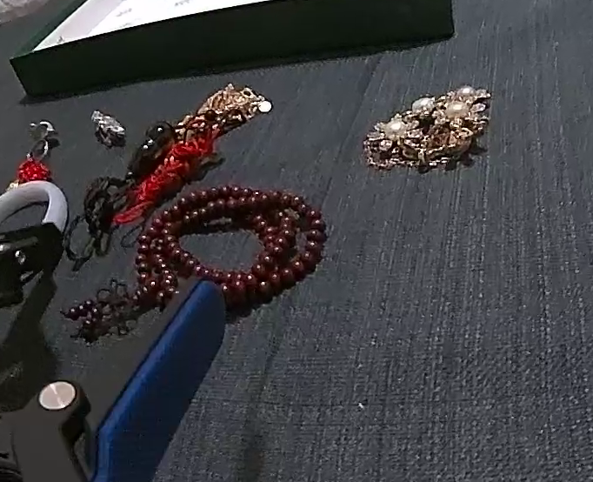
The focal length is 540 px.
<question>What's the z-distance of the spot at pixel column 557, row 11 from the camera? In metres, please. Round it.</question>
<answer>0.26 metres</answer>
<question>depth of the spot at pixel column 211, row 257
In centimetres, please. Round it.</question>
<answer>20 centimetres</answer>
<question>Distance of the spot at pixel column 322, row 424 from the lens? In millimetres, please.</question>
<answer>146 millimetres</answer>
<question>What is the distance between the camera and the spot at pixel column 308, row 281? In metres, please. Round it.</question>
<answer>0.18 metres</answer>
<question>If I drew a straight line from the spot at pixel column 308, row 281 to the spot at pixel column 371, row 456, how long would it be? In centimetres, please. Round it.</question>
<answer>7 centimetres</answer>
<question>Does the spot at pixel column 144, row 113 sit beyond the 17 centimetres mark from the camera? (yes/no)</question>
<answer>yes</answer>
